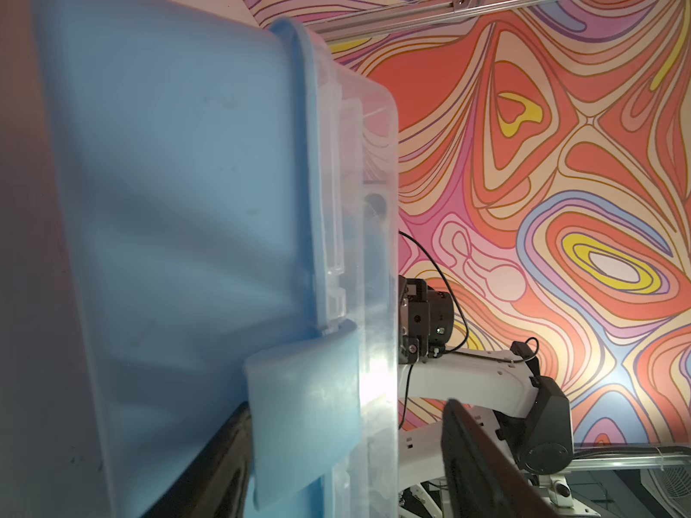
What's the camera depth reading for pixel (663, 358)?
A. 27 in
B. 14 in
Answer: A
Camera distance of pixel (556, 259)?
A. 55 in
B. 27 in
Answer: B
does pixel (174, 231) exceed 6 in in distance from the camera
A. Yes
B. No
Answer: B
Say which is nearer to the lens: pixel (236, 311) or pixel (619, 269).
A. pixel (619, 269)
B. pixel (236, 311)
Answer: B
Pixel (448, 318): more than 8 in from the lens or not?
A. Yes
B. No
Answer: A
